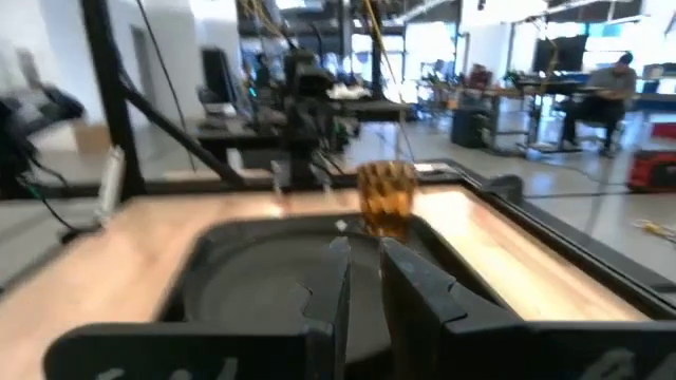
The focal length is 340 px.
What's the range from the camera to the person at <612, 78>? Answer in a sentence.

The estimated depth of the person at <612, 78> from the camera is 397.0cm.

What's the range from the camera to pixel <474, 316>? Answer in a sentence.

The estimated depth of pixel <474, 316> from the camera is 6.0cm.

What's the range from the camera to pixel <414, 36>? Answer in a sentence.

The estimated depth of pixel <414, 36> from the camera is 522.3cm.

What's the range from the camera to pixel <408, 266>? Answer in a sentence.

The estimated depth of pixel <408, 266> from the camera is 8.3cm.

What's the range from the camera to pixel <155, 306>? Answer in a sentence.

The estimated depth of pixel <155, 306> from the camera is 39.2cm.

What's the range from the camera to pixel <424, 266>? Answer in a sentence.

The estimated depth of pixel <424, 266> from the camera is 8.3cm.

